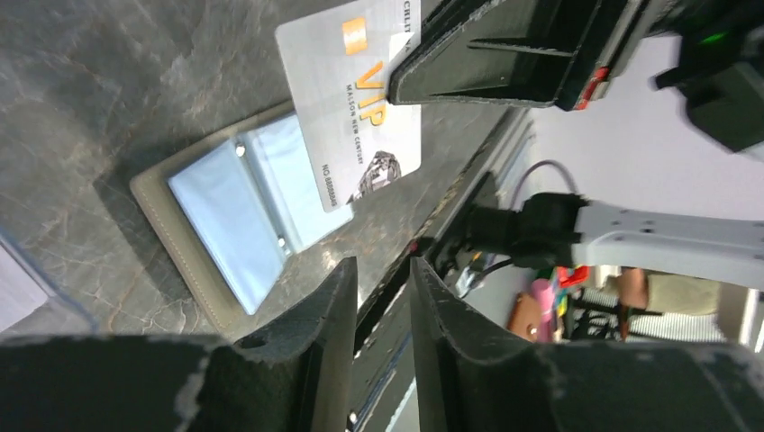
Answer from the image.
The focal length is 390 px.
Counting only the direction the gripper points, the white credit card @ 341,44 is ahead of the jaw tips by 1.9 inches.
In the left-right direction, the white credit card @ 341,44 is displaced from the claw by 0.5 inches to the left.
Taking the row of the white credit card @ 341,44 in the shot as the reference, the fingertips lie below it.
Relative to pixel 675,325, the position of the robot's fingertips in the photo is higher.
